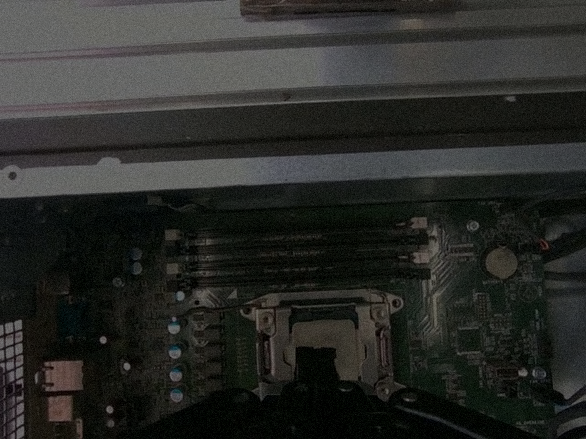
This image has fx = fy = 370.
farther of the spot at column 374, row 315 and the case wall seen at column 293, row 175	The spot at column 374, row 315
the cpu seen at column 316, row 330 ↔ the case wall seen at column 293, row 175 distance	156mm
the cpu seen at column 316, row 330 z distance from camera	220mm
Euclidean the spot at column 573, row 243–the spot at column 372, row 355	154mm
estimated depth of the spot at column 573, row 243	237mm
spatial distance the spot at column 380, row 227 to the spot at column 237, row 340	114mm
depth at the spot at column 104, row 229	233mm
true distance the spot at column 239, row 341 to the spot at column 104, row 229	112mm
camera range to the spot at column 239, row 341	229mm
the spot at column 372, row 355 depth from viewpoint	221mm
